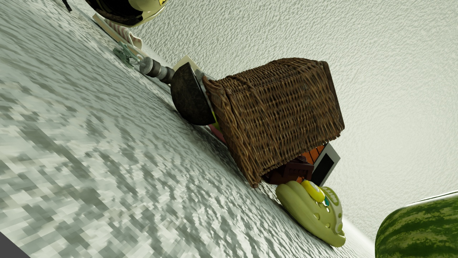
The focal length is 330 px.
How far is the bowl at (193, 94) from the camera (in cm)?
60.7
